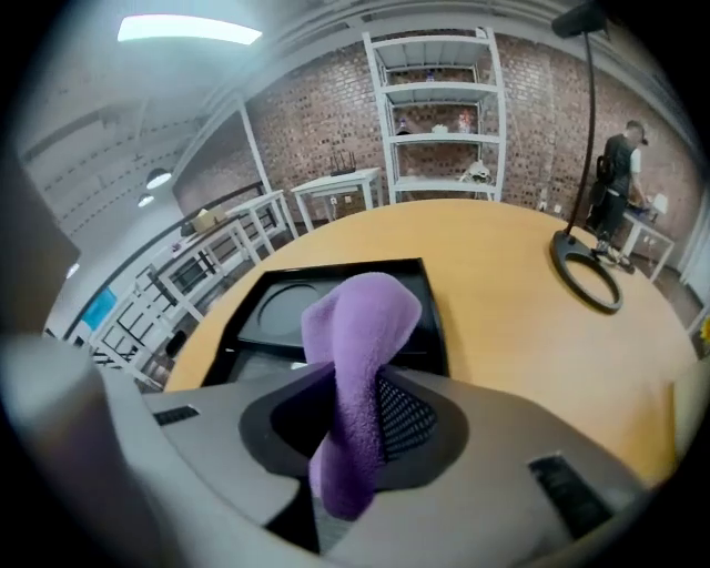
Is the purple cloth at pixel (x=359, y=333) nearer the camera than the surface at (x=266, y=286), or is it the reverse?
The purple cloth at pixel (x=359, y=333).
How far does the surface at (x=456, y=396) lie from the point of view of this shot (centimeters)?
It's roughly 5.2 centimeters from the lens.
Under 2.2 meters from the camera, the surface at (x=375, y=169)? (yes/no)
Yes
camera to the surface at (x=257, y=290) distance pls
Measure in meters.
The camera is 0.219 meters from the surface at (x=257, y=290).
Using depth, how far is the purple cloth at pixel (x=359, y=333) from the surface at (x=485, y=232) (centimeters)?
Just about 31.4 centimeters.
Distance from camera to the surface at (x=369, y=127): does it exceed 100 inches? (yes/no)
No
